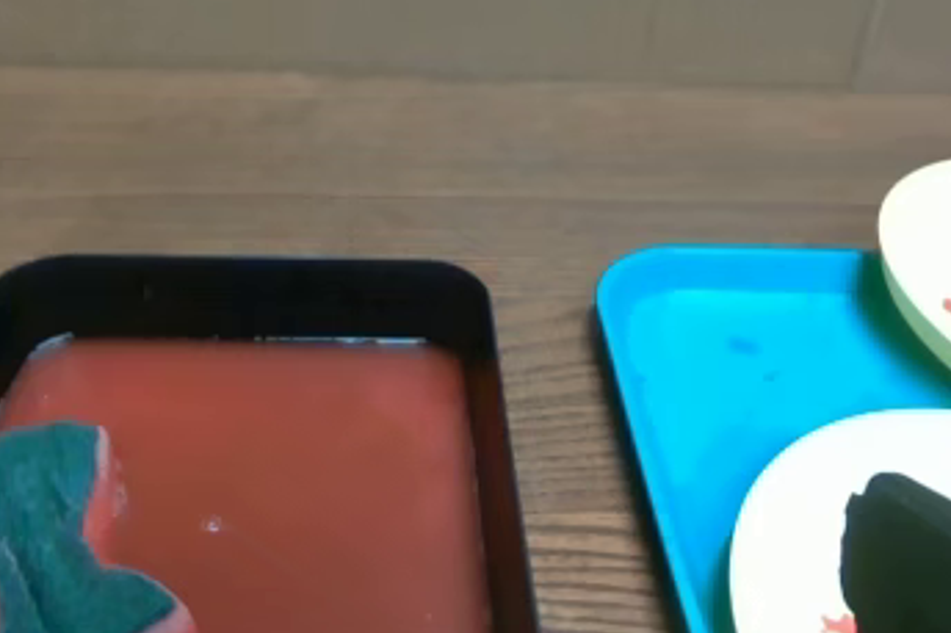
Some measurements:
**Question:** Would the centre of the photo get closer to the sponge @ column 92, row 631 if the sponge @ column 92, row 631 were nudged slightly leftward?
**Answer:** no

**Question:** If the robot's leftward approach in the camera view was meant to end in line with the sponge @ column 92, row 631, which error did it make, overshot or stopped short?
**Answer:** stopped short

